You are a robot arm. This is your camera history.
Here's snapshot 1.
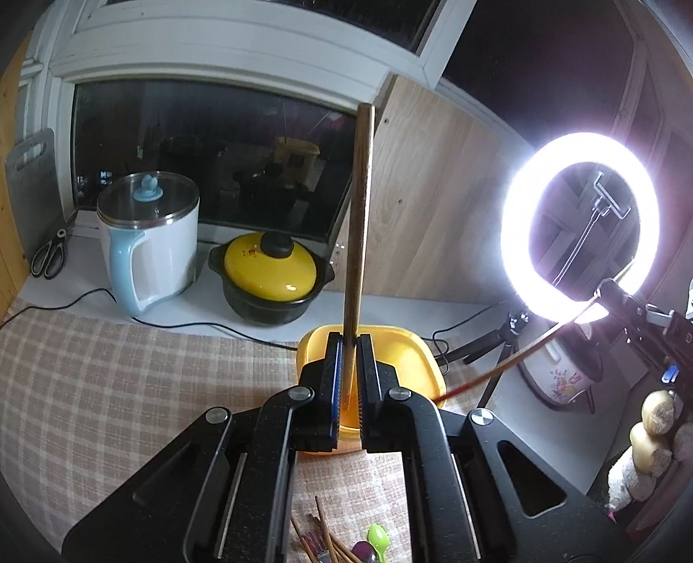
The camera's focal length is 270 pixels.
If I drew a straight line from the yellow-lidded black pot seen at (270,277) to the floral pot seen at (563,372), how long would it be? The Euclidean distance from the yellow-lidded black pot seen at (270,277) to the floral pot seen at (563,372) measures 61.3 centimeters.
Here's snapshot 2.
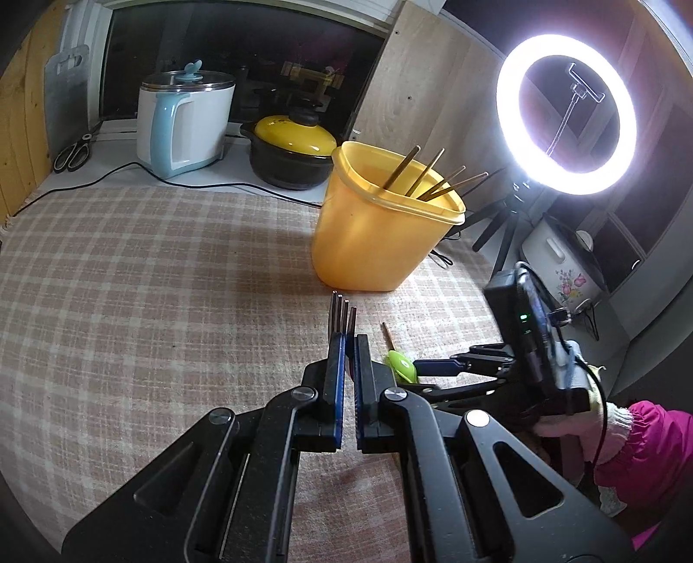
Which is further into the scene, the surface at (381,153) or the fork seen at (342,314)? Of the surface at (381,153) and the fork seen at (342,314), the one farther from the camera is the surface at (381,153).
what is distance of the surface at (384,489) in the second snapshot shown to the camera The estimated depth of the surface at (384,489) in the second snapshot shown from the camera is 17.3 centimeters.
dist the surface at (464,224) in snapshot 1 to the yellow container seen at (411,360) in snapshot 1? The distance from the surface at (464,224) in snapshot 1 to the yellow container seen at (411,360) in snapshot 1 is 35.5 centimeters.
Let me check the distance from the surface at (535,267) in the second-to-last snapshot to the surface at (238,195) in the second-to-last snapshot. A straight line from the surface at (535,267) in the second-to-last snapshot to the surface at (238,195) in the second-to-last snapshot would be 51.2 centimeters long.
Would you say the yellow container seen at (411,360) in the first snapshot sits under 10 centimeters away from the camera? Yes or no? No
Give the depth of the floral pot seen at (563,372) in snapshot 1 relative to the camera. In camera coordinates, the floral pot seen at (563,372) in snapshot 1 has a depth of 40.7 centimeters.
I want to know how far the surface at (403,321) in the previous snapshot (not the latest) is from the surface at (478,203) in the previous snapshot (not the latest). Measured point to point, the surface at (403,321) in the previous snapshot (not the latest) and the surface at (478,203) in the previous snapshot (not the latest) are 29.2 centimeters apart.
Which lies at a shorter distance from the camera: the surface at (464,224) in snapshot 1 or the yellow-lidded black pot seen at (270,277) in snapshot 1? Measured from the camera, the closer of the surface at (464,224) in snapshot 1 and the yellow-lidded black pot seen at (270,277) in snapshot 1 is the yellow-lidded black pot seen at (270,277) in snapshot 1.
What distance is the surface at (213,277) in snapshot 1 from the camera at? The estimated depth of the surface at (213,277) in snapshot 1 from the camera is 42.1 centimeters.
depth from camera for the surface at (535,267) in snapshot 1 The distance between the lens and the surface at (535,267) in snapshot 1 is 27.7 centimeters.
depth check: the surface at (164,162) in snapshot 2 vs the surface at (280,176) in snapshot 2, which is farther Measured from the camera, the farther of the surface at (164,162) in snapshot 2 and the surface at (280,176) in snapshot 2 is the surface at (280,176) in snapshot 2.
